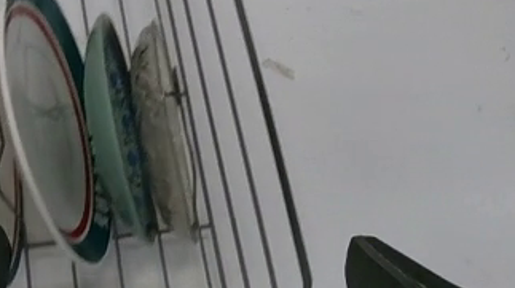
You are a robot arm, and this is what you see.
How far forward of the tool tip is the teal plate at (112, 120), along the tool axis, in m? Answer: 0.150 m
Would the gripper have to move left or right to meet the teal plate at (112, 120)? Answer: left
